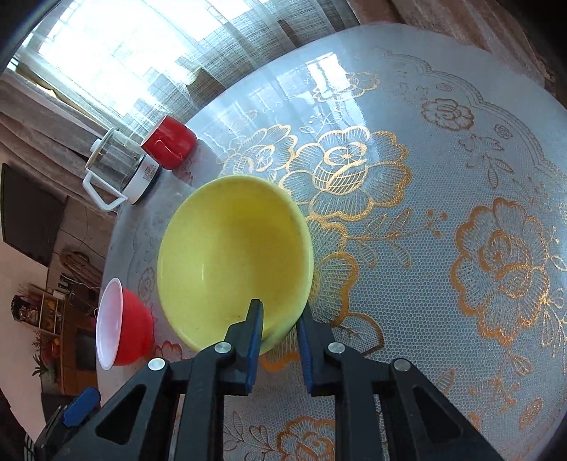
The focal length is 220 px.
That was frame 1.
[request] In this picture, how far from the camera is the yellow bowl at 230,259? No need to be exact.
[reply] 16 cm.
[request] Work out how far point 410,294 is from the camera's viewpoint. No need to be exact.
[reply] 11 cm.
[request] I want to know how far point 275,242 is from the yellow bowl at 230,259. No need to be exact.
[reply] 4 cm.
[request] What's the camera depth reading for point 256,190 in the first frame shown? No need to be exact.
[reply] 14 cm.
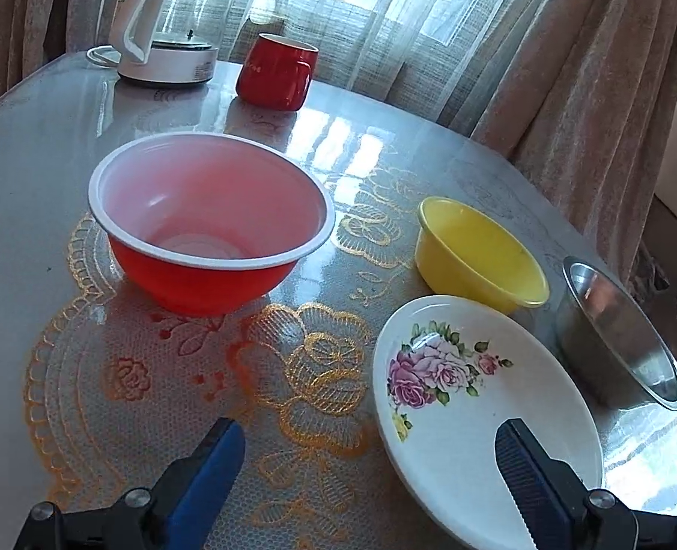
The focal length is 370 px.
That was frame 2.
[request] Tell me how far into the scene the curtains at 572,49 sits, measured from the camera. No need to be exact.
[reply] 73 cm.
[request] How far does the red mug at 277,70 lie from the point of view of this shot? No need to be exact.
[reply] 37 cm.
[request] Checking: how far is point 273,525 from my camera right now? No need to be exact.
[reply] 11 cm.
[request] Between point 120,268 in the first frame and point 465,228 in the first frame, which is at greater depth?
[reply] Point 120,268 in the first frame.
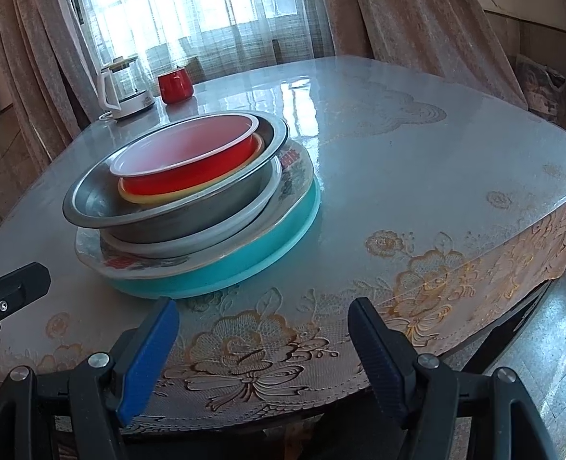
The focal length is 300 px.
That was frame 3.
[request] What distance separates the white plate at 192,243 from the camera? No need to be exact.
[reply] 18 cm.
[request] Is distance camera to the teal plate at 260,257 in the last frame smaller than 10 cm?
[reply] No.
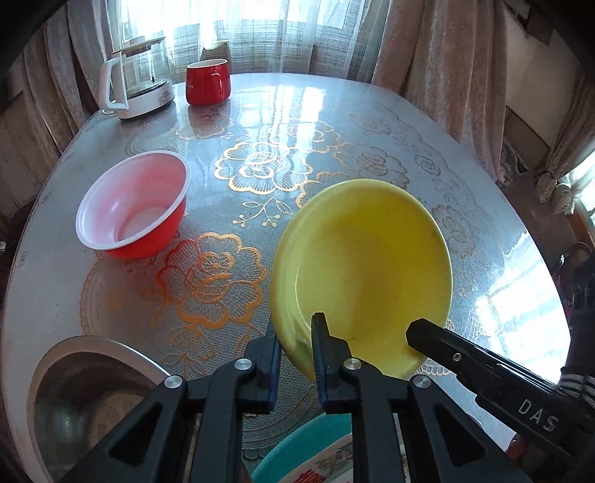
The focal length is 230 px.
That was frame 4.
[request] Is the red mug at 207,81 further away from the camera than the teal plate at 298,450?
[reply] Yes.
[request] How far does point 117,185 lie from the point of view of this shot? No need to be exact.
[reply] 17 cm.
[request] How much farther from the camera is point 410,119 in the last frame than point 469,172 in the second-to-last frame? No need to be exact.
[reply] 20 cm.
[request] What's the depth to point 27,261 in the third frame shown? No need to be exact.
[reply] 25 cm.
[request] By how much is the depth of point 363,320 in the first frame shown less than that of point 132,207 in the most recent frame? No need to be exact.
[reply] 7 cm.
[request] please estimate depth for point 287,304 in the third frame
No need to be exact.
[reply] 17 cm.
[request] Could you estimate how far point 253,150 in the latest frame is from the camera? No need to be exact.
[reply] 27 cm.
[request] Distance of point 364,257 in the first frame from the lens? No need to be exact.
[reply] 13 cm.
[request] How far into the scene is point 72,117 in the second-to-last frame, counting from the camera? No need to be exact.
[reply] 90 cm.
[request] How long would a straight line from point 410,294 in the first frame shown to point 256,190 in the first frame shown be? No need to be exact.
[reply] 11 cm.
